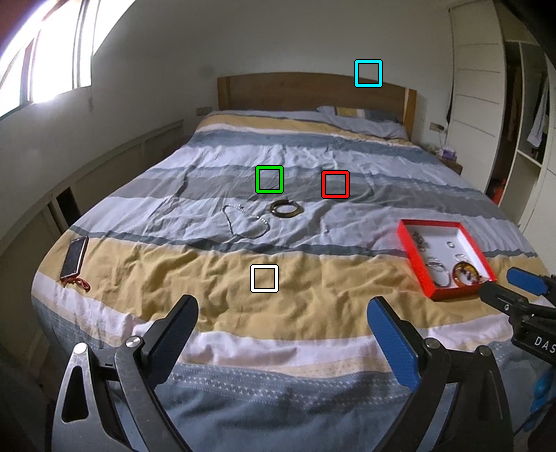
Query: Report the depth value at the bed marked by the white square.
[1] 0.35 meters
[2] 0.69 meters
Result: [1]
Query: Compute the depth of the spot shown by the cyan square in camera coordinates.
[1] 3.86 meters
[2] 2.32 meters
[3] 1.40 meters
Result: [3]
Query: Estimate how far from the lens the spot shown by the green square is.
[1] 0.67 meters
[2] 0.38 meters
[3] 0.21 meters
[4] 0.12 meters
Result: [1]
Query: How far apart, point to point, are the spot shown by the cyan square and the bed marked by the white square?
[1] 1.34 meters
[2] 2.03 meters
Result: [2]
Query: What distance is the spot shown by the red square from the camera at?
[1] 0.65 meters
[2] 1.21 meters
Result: [1]
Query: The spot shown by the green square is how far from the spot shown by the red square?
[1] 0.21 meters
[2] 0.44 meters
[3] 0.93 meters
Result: [1]
